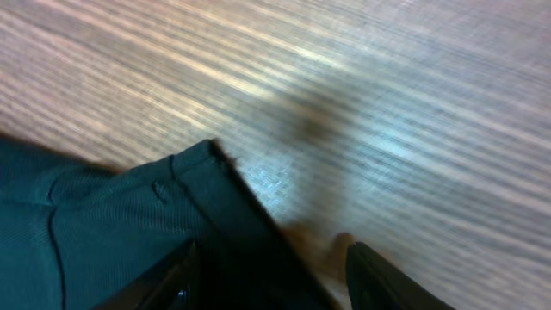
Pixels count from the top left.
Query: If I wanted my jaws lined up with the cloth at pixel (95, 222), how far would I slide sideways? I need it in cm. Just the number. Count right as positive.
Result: -6.9
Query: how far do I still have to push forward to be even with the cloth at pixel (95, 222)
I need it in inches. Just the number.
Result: 0.6
